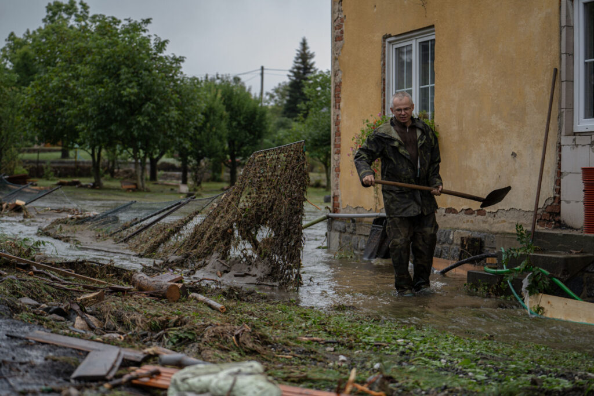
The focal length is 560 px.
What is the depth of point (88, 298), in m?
4.711
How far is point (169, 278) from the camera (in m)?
5.602
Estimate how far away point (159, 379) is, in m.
2.916
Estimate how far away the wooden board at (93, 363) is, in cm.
304.1
